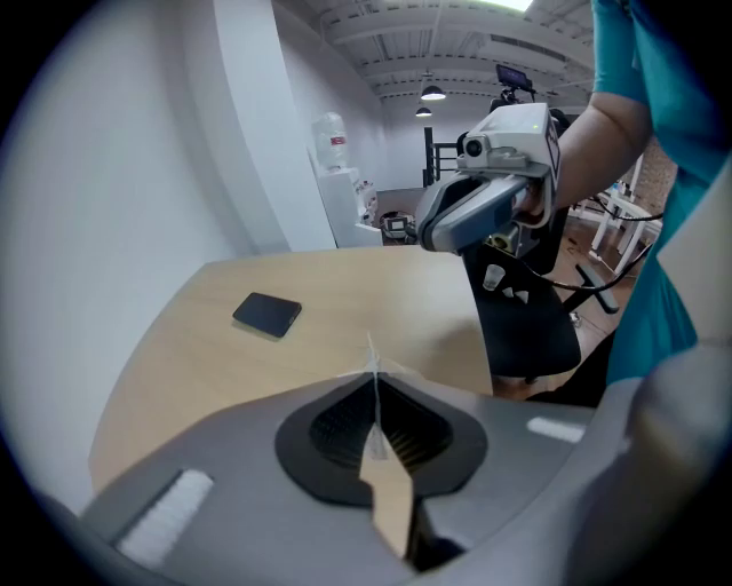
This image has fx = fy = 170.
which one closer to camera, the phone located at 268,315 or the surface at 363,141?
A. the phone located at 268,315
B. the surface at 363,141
A.
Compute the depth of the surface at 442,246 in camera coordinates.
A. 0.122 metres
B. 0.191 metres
A.
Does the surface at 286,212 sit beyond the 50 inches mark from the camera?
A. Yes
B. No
B.
